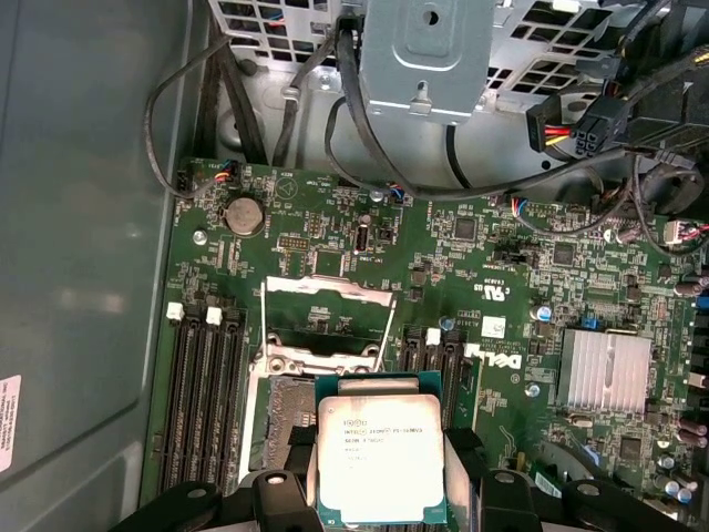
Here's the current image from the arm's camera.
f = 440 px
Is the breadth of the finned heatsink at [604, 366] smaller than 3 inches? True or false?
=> True
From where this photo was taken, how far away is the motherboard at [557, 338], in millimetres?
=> 248
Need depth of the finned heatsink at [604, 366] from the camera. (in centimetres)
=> 23.7
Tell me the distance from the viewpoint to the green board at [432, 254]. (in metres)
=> 0.246
